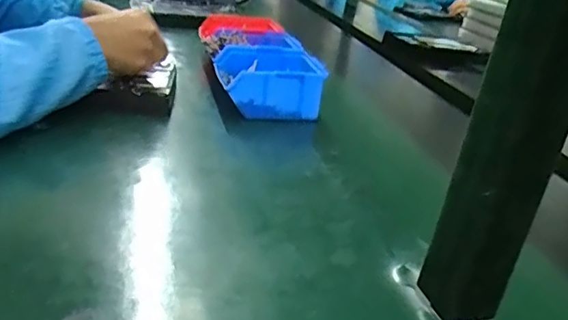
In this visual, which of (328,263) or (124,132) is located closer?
(328,263)

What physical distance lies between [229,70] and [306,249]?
383mm

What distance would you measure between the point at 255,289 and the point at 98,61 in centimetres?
35.6

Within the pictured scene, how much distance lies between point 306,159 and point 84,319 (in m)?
0.315

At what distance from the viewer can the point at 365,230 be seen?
47.7 cm

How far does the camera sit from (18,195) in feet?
1.734

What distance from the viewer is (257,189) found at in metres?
0.526

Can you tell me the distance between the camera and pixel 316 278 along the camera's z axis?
41.2 cm

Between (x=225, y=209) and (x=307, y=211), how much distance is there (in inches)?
2.97

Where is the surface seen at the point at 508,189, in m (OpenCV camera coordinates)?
(0.136, 0.018, 0.330)

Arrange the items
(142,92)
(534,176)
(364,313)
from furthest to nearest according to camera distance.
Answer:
(142,92) > (364,313) > (534,176)

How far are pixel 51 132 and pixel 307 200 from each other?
28.8 centimetres

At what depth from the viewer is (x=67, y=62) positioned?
0.582 meters

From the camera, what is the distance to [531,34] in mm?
299

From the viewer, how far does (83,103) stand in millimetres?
618

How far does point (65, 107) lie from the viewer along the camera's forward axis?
1.972 feet

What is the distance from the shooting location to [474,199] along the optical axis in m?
0.340

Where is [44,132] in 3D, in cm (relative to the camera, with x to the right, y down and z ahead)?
(-25.5, -2.9, 58.0)

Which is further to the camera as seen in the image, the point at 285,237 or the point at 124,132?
the point at 124,132

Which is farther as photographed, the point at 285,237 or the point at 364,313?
the point at 285,237

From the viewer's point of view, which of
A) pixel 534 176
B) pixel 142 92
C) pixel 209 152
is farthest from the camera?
pixel 142 92

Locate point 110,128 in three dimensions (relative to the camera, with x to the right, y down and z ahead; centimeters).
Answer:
(-20.2, -3.7, 63.3)

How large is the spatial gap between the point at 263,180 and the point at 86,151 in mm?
206
